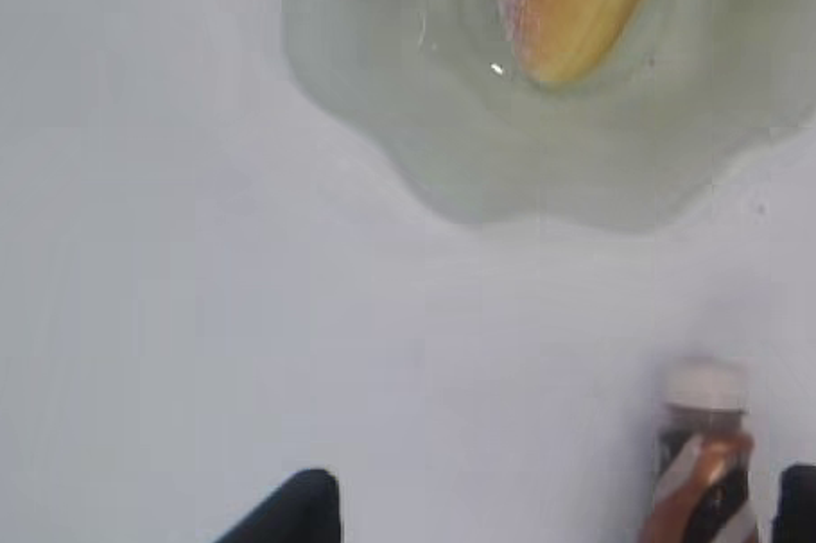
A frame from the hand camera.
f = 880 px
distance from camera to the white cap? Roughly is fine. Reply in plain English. Approximately 34 centimetres.
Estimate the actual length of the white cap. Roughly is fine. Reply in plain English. 3 centimetres or so.
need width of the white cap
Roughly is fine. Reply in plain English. Roughly 2 centimetres.
